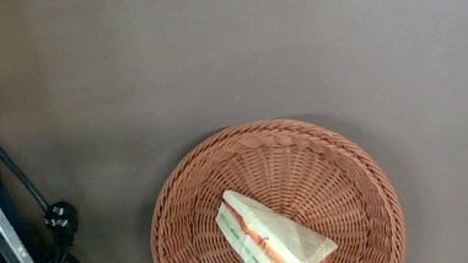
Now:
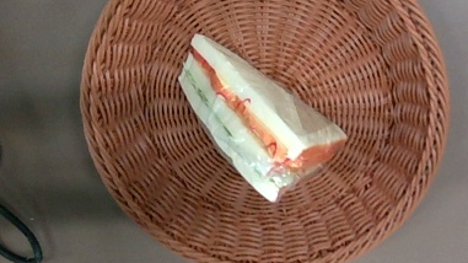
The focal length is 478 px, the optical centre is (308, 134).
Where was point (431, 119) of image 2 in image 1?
[393, 232]
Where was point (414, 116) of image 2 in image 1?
[382, 228]
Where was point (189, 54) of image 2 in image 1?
[222, 204]
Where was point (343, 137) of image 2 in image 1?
[334, 247]
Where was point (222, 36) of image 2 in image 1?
[243, 186]
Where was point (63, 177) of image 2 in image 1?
out of view
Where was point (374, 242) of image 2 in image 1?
out of view
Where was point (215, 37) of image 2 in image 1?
[238, 188]
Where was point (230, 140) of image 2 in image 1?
out of view
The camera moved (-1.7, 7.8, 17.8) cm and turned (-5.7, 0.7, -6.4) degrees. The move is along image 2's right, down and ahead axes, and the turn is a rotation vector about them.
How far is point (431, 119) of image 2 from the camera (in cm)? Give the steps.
Match in image 1: (393, 232)
Lens distortion: small
With the camera's turn undone = (393, 232) rotated by (5.7, -0.7, 6.4) degrees = (377, 192)
Parallax in y = 192 - 119 = 73 px
Pixels from centre = 192 - 134 = 58 px
Depth = (focal length * move down - pixels from centre * move ahead) / parallax = (478 * 7.8 - 58 * 17.8) / 73 = (3728.4 - 1032.4) / 73 = 2696 / 73 = 36.9 cm
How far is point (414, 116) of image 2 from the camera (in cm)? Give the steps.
Match in image 1: (382, 228)
Lens distortion: small
With the camera's turn undone = (382, 228) rotated by (5.7, -0.7, 6.4) degrees = (367, 187)
Parallax in y = 187 - 116 = 71 px
Pixels from centre = 187 - 134 = 53 px
Depth = (focal length * move down - pixels from centre * move ahead) / parallax = (478 * 7.8 - 53 * 17.8) / 71 = (3728.4 - 943.4) / 71 = 2785 / 71 = 39.2 cm
